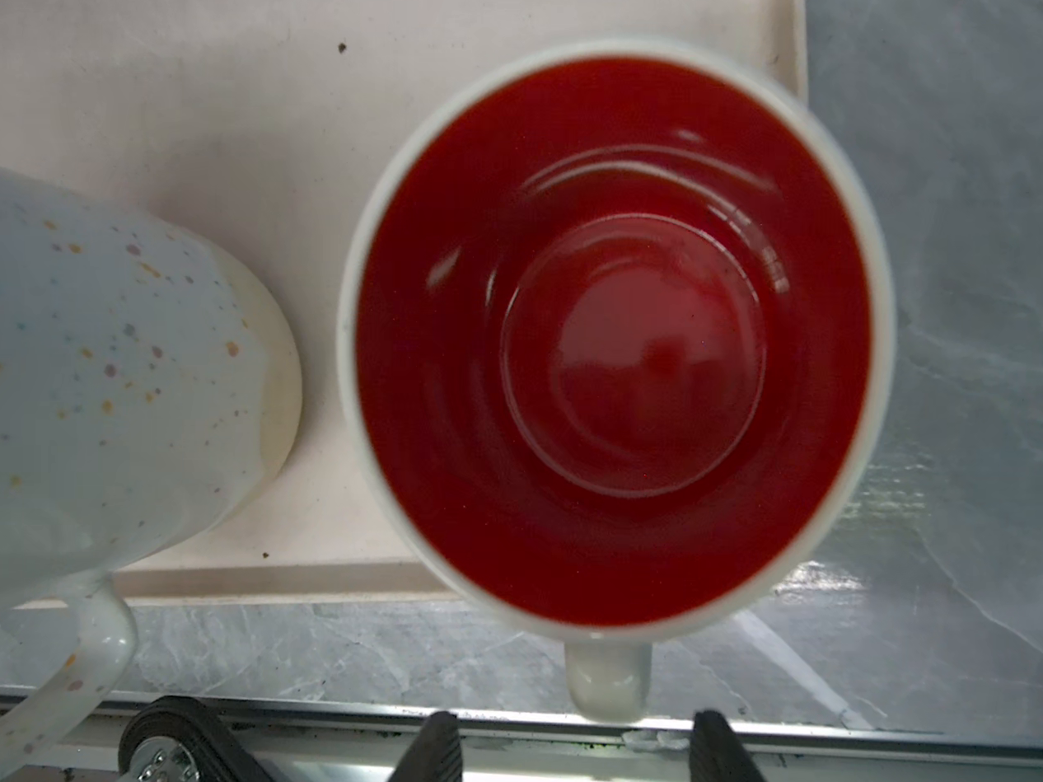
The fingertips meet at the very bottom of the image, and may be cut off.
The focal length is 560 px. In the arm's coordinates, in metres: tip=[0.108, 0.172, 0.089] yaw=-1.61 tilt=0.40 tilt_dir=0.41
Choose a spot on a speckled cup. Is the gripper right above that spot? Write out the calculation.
Speckled cup: at (57, 406)
Spot straight below the gripper: (591, 694)
Gap right in the picture ≈ -0.091 m
Gap up in the picture ≈ 0.053 m
Picture right, in the arm's axes = (cos(yaw), sin(yaw)) = (cos(-1.61), sin(-1.61)) = (-0.039, -0.999)
Picture up, in the arm's axes = (-sin(yaw), cos(yaw)) = (0.999, -0.039)
Move = gap right · picture right + gap up · picture up = -0.091 · (-0.039, -0.999) + 0.053 · (0.999, -0.039) = (0.056, 0.089) m
Target = tip + move = (0.108, 0.172) + (0.056, 0.089) = (0.164, 0.261) m
Length of the move = √(0.056² + 0.089²) = 0.105 m
Lined up (within 0.02 m)? 0.105 ≥ 0.02, so no
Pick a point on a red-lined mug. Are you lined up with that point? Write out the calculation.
Red-lined mug: at (617, 303)
Spot straight below the gripper: (591, 694)
Gap right in the picture ≈ -0.002 m
Gap up in the picture ≈ 0.075 m
Picture right, in the arm's axes = (cos(yaw), sin(yaw)) = (cos(-1.61), sin(-1.61)) = (-0.039, -0.999)
Picture up, in the arm's axes = (-sin(yaw), cos(yaw)) = (0.999, -0.039)
Move = gap right · picture right + gap up · picture up = -0.002 · (-0.039, -0.999) + 0.075 · (0.999, -0.039) = (0.075, -0.001) m
Target = tip + move = (0.108, 0.172) + (0.075, -0.001) = (0.183, 0.171) m
Length of the move = √(0.075² + (-0.001)²) = 0.075 m
Lined up (within 0.02 m)? 0.075 ≥ 0.02, so no
